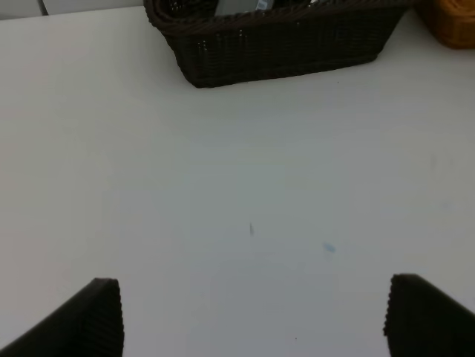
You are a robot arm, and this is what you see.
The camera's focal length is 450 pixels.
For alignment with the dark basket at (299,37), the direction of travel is right.
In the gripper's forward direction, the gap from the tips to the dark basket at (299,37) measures 42.9 centimetres.
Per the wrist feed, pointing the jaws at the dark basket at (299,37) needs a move up.
